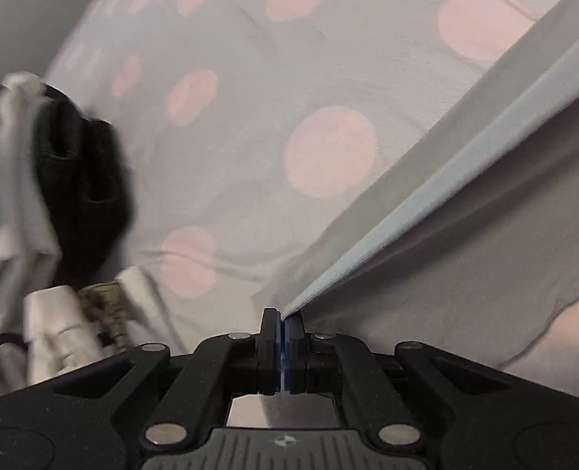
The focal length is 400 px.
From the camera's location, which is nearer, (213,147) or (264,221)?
(264,221)

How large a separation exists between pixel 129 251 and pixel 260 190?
17.0 centimetres

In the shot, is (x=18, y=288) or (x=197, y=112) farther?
(x=197, y=112)

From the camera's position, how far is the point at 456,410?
65 mm

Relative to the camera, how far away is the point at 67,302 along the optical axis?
0.811 feet

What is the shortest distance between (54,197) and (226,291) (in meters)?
0.21

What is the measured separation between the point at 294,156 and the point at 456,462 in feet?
0.82

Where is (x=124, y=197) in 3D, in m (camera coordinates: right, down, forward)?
(-0.179, -0.040, 0.405)

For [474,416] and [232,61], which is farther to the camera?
[232,61]

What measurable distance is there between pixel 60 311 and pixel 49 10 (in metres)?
1.65

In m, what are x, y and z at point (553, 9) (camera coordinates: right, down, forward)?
(0.171, -0.144, 0.183)

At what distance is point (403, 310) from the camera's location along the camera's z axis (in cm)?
20.4

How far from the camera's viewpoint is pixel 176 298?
0.32m

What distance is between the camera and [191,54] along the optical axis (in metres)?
0.40

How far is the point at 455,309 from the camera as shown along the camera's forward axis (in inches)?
7.64

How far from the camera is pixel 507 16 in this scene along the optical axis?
0.20m

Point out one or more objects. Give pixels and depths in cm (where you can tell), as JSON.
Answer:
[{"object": "pale grey-green garment", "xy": [524, 150]}, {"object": "bed cover", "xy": [293, 93], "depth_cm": 29.6}]

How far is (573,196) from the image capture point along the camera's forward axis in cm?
15.6
